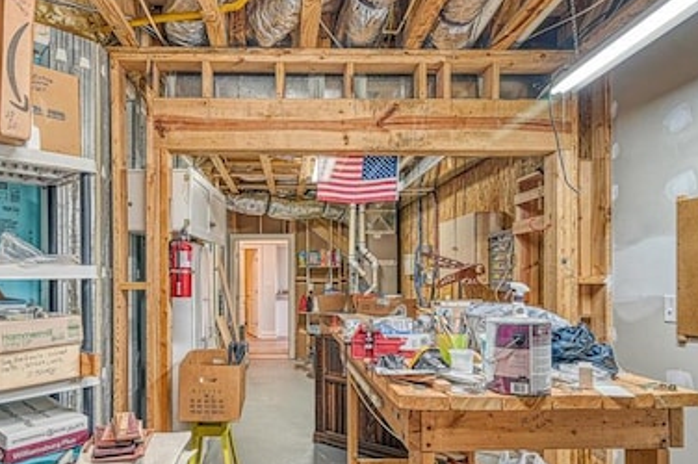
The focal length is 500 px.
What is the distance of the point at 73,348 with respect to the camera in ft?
5.61

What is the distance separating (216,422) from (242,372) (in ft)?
1.06

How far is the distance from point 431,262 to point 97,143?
4223 millimetres

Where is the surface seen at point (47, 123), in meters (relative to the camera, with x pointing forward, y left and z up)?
(1.91, 1.21, 0.43)

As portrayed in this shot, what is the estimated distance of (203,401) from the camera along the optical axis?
2654 mm

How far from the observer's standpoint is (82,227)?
6.48 ft

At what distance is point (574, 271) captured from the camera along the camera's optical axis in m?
3.20

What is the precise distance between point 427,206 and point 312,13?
482cm

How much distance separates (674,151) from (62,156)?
2.82 m

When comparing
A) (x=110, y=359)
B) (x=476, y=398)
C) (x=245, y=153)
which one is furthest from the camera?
(x=245, y=153)

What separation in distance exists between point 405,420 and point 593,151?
2445 mm

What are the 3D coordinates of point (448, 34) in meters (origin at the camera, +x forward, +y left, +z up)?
(3.07, -0.54, 1.10)

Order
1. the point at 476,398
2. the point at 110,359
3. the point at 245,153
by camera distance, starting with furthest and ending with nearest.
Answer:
1. the point at 245,153
2. the point at 110,359
3. the point at 476,398

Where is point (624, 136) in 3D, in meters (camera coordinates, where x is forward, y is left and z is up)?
(3.11, -1.54, 0.52)

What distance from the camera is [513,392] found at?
1451 millimetres

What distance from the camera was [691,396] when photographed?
156 cm

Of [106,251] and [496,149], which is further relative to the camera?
[496,149]

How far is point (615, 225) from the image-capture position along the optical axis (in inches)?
123

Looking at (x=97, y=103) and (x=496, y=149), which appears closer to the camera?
(x=97, y=103)

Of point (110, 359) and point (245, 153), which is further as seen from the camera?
point (245, 153)

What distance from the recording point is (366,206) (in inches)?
342

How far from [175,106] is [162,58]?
0.90 feet

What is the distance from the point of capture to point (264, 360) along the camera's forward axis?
28.6 ft
